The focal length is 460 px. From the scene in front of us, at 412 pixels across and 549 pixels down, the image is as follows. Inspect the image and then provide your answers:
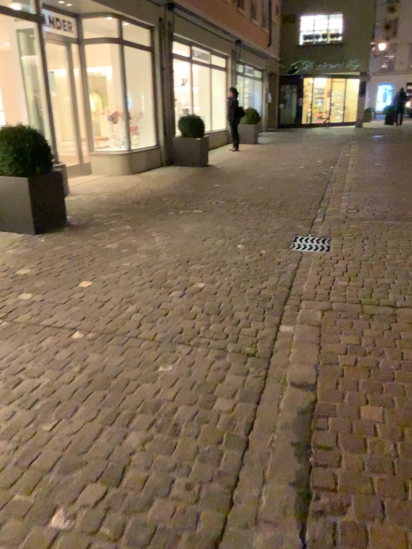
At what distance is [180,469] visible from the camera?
5.64 ft

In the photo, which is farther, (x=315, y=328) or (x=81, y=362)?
(x=315, y=328)

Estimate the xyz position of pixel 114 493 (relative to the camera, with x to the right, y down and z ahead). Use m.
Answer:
(-0.32, 0.79, 1.61)

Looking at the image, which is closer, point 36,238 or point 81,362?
point 81,362

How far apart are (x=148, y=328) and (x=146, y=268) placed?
3.55ft

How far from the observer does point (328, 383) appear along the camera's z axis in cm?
224

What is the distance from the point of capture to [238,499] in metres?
1.60

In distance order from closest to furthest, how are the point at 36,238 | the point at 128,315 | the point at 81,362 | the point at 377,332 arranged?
the point at 81,362
the point at 377,332
the point at 128,315
the point at 36,238

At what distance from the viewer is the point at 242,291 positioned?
11.0 ft

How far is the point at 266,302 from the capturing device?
3.17m

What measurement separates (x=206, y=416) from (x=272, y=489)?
0.46 metres

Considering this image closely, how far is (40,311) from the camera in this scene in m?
3.02

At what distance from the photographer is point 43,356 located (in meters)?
2.48

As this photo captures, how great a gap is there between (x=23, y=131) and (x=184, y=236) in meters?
1.97

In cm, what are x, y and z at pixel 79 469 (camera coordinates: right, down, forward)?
(-47, 76, 171)

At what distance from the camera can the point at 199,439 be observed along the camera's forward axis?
187 cm

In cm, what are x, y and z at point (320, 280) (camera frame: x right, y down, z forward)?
(89, 10, 353)

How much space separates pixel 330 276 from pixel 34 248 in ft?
8.79

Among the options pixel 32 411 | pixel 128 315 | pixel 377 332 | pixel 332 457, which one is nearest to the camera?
pixel 332 457

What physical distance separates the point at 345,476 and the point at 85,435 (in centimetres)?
103

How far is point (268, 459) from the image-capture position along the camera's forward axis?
69.9 inches

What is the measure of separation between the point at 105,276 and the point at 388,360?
2173 millimetres

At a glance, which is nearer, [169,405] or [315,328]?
[169,405]
